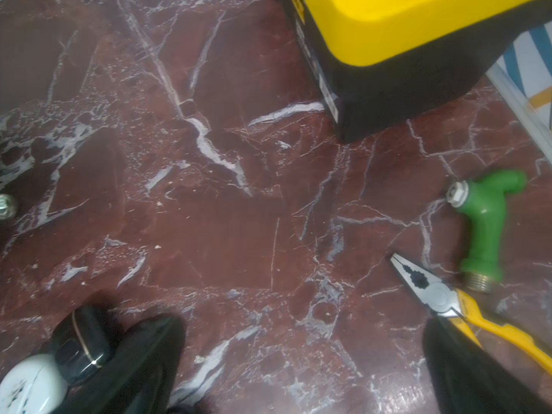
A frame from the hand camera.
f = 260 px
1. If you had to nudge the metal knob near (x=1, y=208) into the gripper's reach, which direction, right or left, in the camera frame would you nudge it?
Right
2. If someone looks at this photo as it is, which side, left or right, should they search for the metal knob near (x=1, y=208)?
Left
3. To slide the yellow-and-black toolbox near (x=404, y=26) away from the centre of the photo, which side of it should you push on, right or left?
Left
